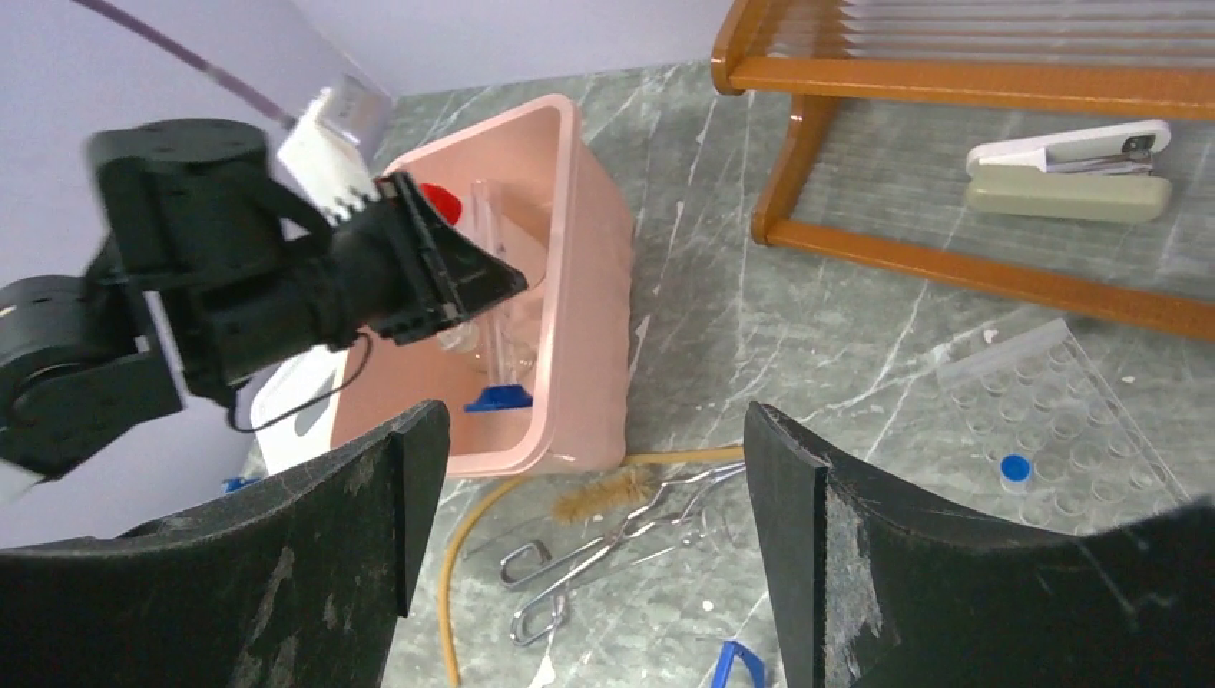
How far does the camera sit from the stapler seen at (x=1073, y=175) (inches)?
14.9in
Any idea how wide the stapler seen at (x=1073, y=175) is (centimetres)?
5.3cm
